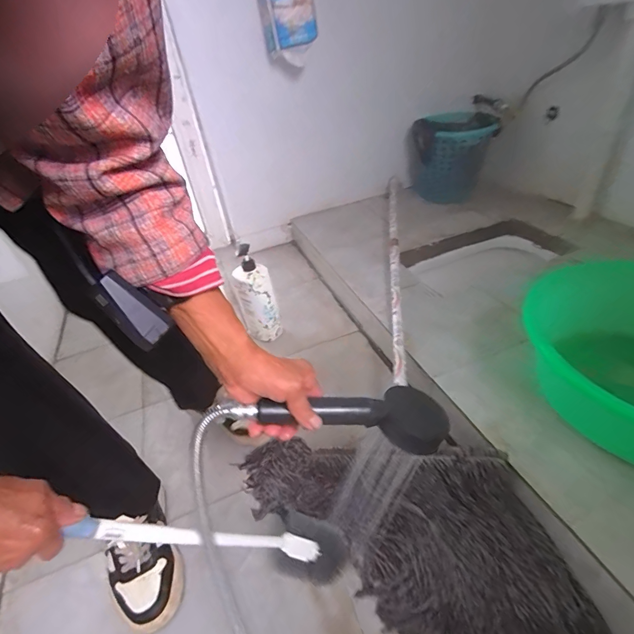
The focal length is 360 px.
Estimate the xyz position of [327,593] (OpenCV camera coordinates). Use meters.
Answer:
(0.016, 0.430, 0.555)

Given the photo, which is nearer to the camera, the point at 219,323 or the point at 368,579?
the point at 219,323

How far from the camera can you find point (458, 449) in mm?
571

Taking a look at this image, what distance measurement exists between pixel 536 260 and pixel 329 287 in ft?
2.397

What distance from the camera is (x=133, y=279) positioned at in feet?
0.996

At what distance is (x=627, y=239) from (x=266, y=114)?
5.071 ft

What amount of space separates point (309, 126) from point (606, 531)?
173.7cm

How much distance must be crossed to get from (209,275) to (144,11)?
0.187 m

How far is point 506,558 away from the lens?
1.775 ft

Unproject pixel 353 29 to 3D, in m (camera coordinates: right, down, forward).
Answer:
(0.152, -1.183, 1.470)

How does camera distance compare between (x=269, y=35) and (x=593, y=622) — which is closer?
(x=593, y=622)

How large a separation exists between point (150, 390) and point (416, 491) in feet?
2.190

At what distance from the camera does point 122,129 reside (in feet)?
0.774

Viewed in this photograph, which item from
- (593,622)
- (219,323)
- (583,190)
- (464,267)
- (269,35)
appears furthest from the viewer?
(583,190)

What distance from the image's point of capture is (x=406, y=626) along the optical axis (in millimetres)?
512

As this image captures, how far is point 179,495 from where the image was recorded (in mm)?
713

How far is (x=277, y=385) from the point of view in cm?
36.3

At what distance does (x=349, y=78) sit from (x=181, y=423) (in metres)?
1.551

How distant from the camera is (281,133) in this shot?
5.531 feet

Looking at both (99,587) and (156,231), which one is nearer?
(156,231)

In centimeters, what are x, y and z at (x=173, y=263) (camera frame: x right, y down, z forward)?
(-12.3, -4.5, 30.6)

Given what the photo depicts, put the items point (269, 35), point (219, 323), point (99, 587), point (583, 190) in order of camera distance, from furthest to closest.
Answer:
point (583, 190) > point (269, 35) > point (99, 587) > point (219, 323)

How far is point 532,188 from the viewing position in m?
1.557
